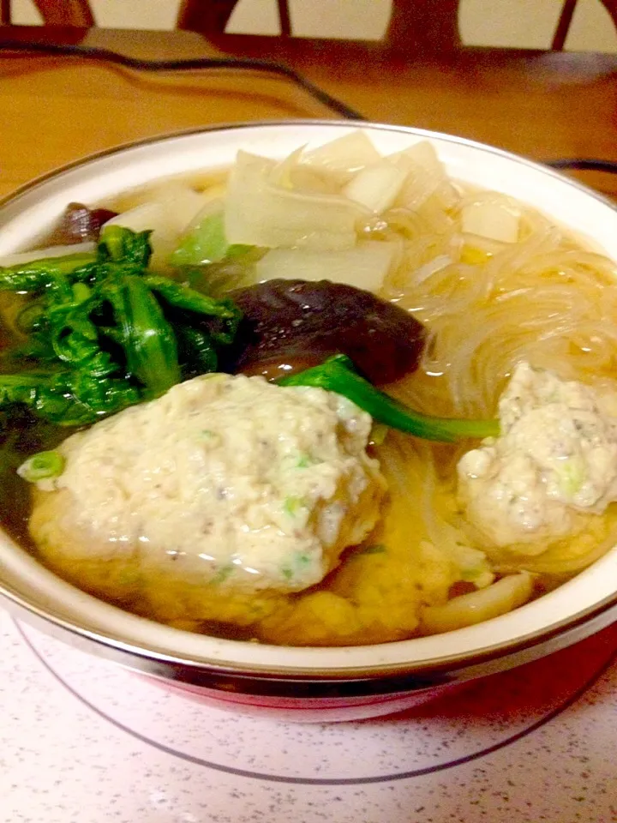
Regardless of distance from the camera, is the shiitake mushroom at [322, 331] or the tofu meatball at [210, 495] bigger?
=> That's the tofu meatball.
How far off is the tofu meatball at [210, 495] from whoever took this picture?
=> Approximately 254mm.
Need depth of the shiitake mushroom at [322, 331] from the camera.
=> Approximately 300mm.
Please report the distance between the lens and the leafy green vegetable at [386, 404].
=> Its depth is about 287mm.
